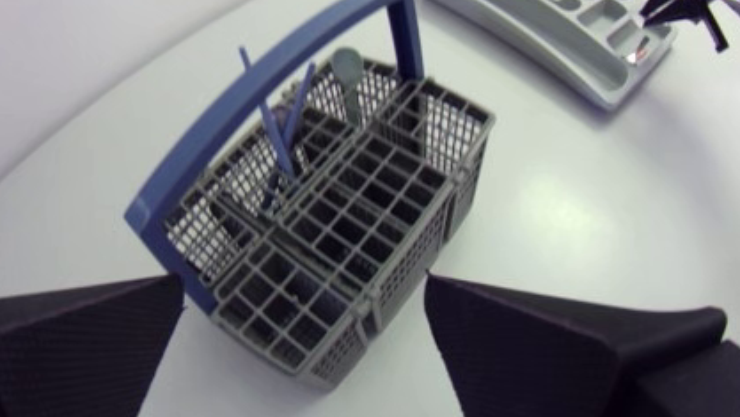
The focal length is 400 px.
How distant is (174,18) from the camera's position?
545 millimetres

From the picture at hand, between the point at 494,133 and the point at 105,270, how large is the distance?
1.472ft

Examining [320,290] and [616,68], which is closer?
[320,290]

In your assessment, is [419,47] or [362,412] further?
[362,412]

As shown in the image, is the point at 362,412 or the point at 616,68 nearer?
the point at 362,412

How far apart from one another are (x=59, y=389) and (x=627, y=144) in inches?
19.64

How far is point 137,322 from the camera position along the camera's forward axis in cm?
7.4

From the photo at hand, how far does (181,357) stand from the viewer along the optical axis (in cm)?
31.8

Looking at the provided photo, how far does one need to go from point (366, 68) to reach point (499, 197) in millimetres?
177

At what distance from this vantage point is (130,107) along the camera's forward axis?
49.9 cm

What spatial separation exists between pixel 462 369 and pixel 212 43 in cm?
60.9

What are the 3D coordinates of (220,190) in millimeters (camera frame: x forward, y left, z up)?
(260, 101, 11)

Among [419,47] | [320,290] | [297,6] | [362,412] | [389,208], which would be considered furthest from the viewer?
[297,6]

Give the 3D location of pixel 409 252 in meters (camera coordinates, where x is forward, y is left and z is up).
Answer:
(0.245, -0.024, -0.027)

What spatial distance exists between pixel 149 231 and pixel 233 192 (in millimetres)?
105

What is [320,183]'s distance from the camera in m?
0.253

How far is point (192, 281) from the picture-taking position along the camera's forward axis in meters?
0.196

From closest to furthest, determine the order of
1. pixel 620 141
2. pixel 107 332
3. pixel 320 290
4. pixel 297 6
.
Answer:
pixel 107 332 < pixel 320 290 < pixel 620 141 < pixel 297 6

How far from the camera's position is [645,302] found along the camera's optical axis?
305 mm

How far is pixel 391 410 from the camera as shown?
0.289 meters

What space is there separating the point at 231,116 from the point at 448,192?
138mm

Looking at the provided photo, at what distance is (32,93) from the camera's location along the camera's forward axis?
43.9cm

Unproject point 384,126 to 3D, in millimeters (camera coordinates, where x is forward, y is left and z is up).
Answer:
(274, -10, 56)
